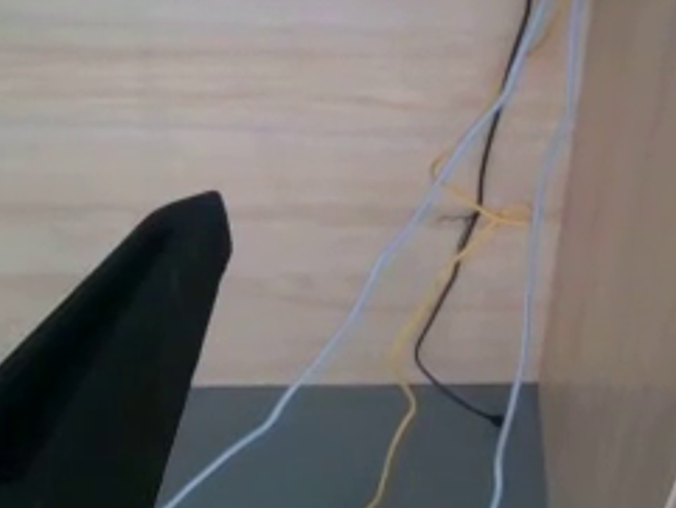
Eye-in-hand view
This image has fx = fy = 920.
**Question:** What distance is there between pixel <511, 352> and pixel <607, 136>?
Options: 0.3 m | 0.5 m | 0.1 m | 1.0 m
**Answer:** 0.5 m

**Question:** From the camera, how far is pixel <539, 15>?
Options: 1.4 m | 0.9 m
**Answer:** 0.9 m

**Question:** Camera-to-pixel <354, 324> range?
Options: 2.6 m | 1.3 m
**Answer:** 1.3 m

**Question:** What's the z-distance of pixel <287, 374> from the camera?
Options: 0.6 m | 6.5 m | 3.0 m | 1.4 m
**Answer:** 1.4 m

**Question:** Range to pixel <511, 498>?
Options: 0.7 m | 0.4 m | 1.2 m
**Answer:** 1.2 m

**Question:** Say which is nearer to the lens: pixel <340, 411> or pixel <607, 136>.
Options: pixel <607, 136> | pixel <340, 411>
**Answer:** pixel <607, 136>

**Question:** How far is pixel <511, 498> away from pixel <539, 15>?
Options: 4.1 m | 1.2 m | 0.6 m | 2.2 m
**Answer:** 0.6 m

